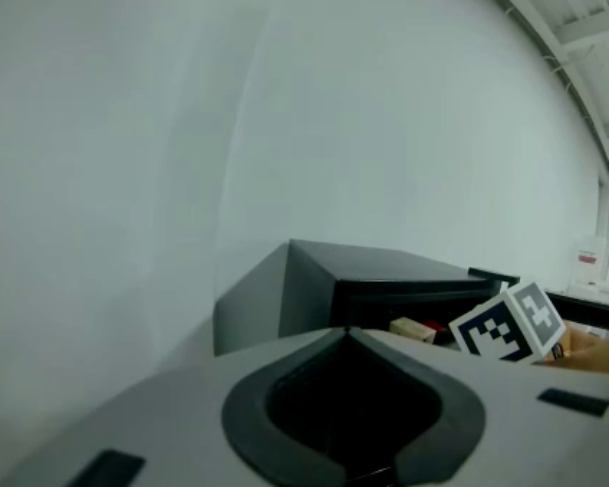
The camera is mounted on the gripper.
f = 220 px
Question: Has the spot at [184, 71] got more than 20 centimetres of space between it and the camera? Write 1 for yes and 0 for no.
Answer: 1

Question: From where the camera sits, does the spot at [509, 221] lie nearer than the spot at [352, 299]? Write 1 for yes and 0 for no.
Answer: 0

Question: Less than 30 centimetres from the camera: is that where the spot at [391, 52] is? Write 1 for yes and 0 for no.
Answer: 0

